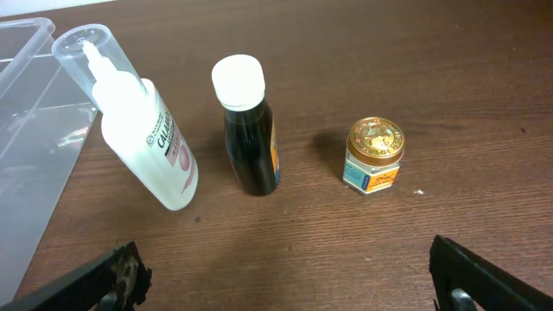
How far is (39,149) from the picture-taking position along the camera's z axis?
0.24 meters

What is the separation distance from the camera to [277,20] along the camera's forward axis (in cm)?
42.0

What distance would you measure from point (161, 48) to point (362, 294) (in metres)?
0.40

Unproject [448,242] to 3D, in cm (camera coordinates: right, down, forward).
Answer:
(5.4, 2.7, 8.6)

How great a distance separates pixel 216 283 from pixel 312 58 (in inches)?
10.94

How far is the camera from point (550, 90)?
27.9 cm

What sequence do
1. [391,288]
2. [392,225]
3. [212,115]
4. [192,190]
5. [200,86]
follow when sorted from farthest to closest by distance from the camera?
[200,86] > [212,115] > [192,190] > [392,225] > [391,288]

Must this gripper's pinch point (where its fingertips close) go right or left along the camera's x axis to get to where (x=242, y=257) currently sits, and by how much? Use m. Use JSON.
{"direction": "left", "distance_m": 0.023}

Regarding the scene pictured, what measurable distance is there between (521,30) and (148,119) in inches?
17.31

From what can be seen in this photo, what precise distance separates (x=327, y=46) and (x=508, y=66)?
0.20 m

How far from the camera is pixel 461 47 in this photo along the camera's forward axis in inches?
13.23

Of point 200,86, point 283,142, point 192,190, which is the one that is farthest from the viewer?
point 200,86

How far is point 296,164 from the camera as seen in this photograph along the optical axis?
0.842 feet

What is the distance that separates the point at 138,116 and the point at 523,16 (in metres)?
0.47

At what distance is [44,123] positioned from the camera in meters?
0.25

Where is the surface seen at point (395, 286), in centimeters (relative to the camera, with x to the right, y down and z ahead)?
(8.2, 8.9, 18.7)

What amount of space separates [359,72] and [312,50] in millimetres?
75

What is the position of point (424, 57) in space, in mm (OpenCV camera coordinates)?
(179, -116, 331)

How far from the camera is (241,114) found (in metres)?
0.17

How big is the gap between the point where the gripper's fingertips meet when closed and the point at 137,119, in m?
0.12

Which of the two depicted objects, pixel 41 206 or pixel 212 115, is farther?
pixel 212 115

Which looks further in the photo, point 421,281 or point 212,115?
point 212,115

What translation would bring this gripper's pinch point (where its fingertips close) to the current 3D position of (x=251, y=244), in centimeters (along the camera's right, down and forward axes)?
(-1.7, 3.4, 12.0)

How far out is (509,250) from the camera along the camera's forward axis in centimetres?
19.3

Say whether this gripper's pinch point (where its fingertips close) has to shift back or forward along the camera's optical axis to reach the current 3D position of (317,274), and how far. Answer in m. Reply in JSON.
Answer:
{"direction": "forward", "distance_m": 0.103}

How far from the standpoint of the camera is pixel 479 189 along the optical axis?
0.22 meters

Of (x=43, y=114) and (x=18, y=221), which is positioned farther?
(x=43, y=114)
